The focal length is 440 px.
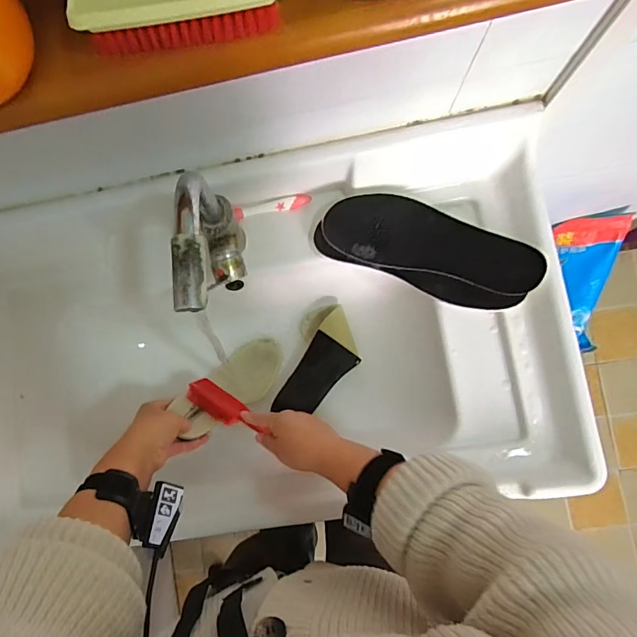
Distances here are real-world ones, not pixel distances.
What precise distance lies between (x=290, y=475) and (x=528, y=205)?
18.61 inches

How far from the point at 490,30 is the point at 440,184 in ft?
0.612

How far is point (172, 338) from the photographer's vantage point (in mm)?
712

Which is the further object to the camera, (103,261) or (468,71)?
(103,261)

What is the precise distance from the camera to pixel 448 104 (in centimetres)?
59.2

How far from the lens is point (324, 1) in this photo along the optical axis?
31.6cm

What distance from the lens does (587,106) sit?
0.982 meters

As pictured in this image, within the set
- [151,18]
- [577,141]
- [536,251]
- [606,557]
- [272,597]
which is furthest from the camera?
[606,557]

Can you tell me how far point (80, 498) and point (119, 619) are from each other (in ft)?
0.389

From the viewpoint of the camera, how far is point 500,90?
1.954ft

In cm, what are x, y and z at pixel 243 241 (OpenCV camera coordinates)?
(-11.6, -10.9, 65.7)

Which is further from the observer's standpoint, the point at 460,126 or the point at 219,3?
the point at 460,126

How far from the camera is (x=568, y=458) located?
572 mm

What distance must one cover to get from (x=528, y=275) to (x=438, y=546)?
15.12 inches

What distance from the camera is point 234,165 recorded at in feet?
1.973

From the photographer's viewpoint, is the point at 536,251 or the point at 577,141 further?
the point at 577,141

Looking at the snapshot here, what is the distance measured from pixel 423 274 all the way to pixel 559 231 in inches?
27.28

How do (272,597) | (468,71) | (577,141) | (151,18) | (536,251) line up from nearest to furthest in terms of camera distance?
(151,18) → (272,597) → (468,71) → (536,251) → (577,141)

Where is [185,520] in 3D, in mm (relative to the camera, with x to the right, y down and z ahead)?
(-178, 269, 535)

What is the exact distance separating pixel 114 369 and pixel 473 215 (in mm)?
576

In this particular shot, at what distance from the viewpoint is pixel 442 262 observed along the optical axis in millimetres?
640

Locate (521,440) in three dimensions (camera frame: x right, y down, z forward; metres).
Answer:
(0.258, 0.164, 0.601)

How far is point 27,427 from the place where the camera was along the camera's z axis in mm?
594
